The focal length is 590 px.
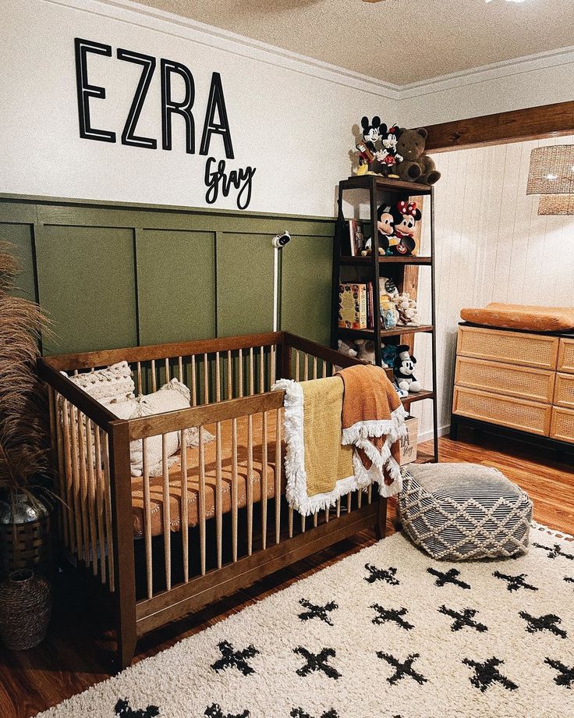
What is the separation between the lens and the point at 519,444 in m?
4.09

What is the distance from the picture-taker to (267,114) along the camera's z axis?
298cm

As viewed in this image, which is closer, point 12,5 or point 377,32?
point 12,5

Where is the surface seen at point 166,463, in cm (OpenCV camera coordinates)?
(-38, 33, 183)

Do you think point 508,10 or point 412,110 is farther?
point 412,110

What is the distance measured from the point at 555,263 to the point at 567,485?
5.33 feet

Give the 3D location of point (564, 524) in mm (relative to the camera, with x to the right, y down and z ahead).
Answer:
(1375, 822, 2914)

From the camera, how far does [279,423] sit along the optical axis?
215 cm

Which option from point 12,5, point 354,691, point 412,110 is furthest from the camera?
point 412,110

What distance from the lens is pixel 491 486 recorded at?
2.54m

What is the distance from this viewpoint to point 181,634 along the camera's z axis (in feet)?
6.73

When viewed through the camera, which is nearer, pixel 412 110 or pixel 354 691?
pixel 354 691

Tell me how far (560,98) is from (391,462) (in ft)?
6.66

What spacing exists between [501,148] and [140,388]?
3.18m

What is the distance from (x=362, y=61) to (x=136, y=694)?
3013mm

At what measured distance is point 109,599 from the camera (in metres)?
1.88

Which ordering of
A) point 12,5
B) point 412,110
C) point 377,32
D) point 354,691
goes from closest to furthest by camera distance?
point 354,691, point 12,5, point 377,32, point 412,110

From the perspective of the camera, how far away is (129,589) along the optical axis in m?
1.82

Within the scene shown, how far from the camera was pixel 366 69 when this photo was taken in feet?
10.6

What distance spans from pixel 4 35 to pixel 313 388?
1703mm

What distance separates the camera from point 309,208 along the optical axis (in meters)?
3.28

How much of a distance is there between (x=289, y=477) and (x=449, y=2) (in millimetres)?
1936

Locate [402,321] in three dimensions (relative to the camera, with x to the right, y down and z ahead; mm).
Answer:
(701, -230, 3580)
